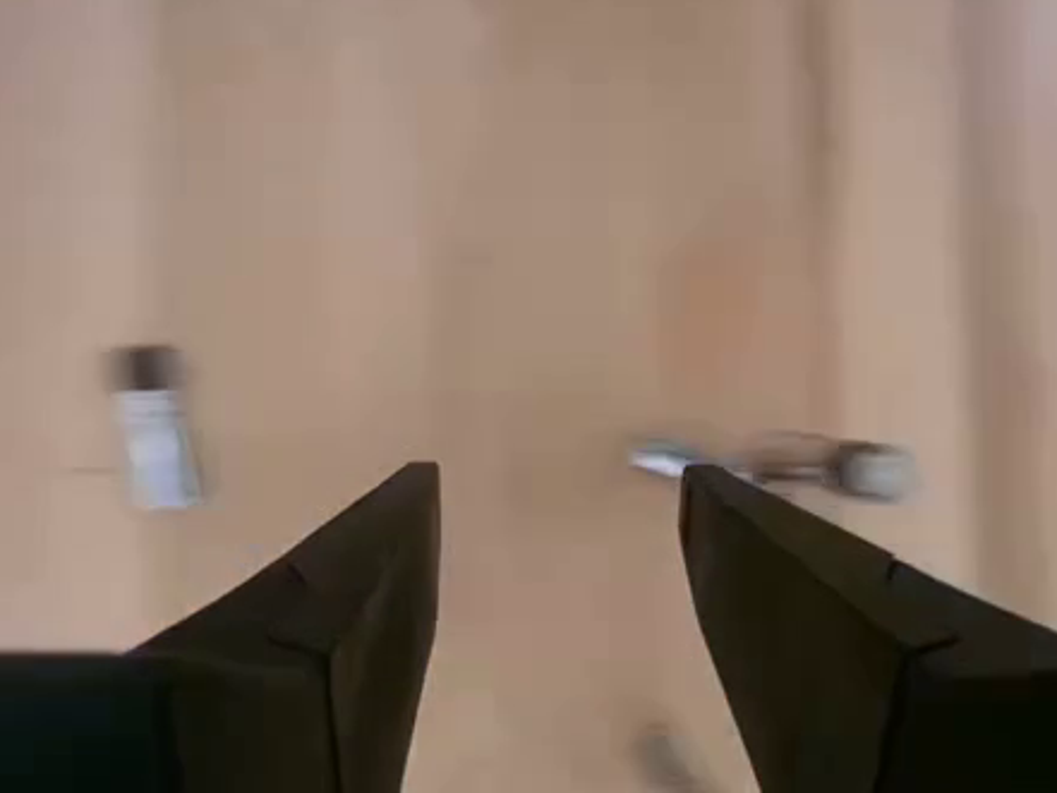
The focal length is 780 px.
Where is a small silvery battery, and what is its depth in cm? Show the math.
Position in the image: (161, 453)
Opposite edges: (141, 345), (169, 508)
Size in the image = sqrt((169 - 141)^2 + (508 - 345)^2) = 165 px
True size ≈ 4.4 cm
Distance = focal length * true size / size in the image = 780 * 4.4 / 165 = 20.8 cm
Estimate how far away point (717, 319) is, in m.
0.22
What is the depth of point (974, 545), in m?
0.23
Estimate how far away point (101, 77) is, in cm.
20.5
